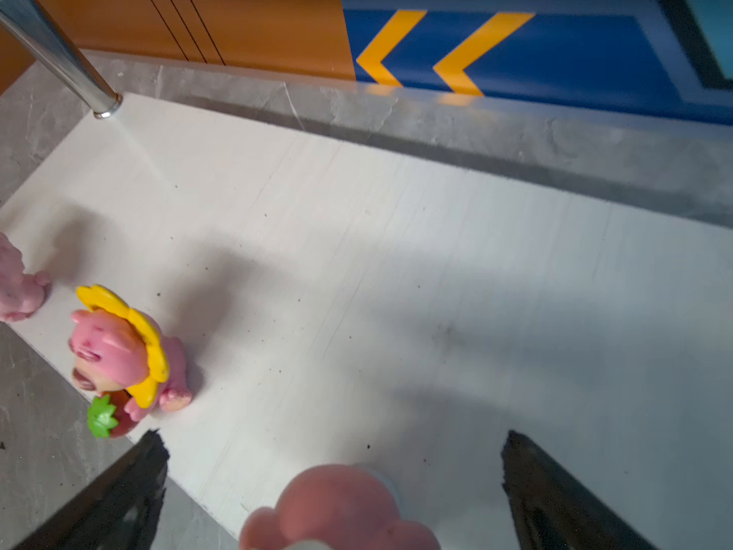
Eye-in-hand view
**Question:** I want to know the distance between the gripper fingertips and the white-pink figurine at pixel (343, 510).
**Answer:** The fingertips are 1.5 centimeters from the white-pink figurine at pixel (343, 510).

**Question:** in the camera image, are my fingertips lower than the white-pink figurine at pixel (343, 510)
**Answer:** No.

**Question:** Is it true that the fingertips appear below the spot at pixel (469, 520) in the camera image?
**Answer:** No.

